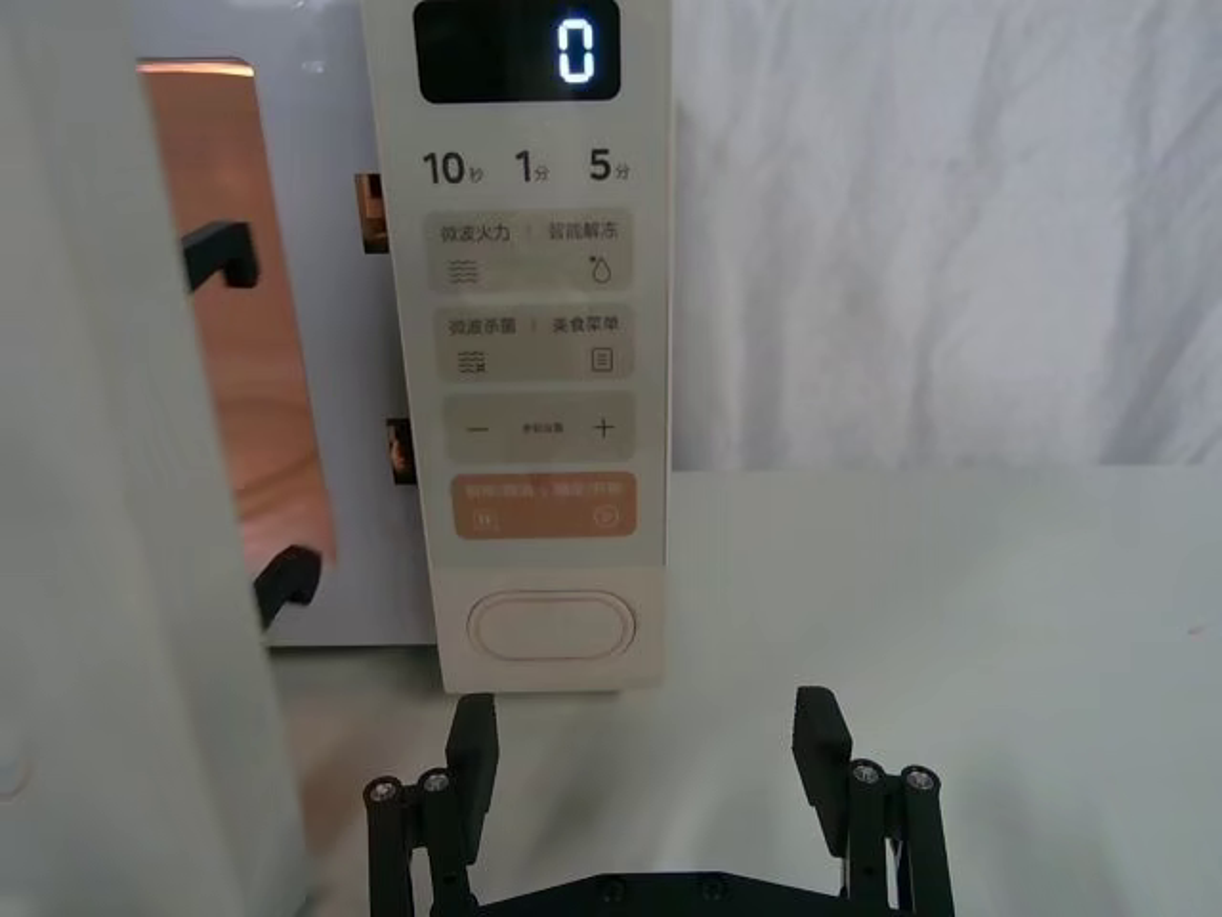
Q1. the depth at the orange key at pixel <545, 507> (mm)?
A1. The camera is 244 millimetres from the orange key at pixel <545, 507>.

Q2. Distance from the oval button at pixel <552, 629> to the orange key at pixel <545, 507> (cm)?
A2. Just about 4.7 centimetres.

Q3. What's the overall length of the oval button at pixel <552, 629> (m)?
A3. I'd say 0.058 metres.

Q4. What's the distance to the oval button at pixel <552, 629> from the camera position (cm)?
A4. Roughly 26.2 centimetres.

